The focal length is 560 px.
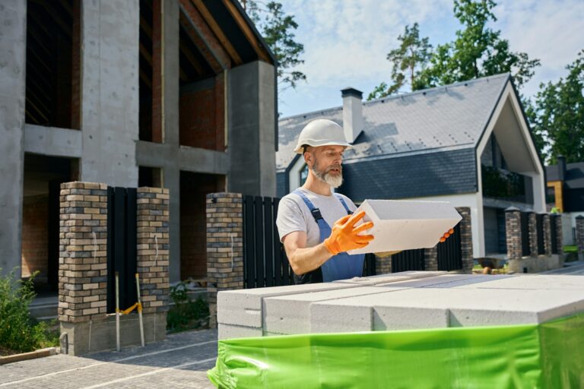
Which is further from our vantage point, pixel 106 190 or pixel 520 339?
pixel 106 190

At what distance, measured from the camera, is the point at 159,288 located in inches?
332

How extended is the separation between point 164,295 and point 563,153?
5526 cm

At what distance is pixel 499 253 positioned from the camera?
27.7 meters

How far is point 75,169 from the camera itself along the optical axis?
12.2 metres

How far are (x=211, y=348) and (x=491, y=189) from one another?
20583 mm

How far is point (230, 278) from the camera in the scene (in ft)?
31.4

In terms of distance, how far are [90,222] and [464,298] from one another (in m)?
6.31

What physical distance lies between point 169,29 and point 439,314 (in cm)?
1367

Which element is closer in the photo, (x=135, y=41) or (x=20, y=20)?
(x=20, y=20)

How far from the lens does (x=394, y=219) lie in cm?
318

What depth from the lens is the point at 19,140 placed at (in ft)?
34.6

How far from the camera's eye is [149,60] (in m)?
16.5

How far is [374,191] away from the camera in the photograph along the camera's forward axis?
26.1 metres

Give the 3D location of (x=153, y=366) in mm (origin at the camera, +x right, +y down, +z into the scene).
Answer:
(-1648, 2045, 6699)

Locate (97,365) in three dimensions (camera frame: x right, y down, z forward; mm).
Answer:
(-2357, 2080, 6844)

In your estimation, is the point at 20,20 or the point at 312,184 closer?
the point at 312,184

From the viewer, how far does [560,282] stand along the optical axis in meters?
3.20

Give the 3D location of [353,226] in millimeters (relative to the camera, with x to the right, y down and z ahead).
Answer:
(331, 169, 3016)

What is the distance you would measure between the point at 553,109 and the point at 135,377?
56831mm

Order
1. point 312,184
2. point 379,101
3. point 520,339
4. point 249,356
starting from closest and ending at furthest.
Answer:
point 520,339 → point 249,356 → point 312,184 → point 379,101

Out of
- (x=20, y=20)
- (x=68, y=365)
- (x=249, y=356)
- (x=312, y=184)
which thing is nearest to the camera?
(x=249, y=356)

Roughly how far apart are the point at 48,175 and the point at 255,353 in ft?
50.2
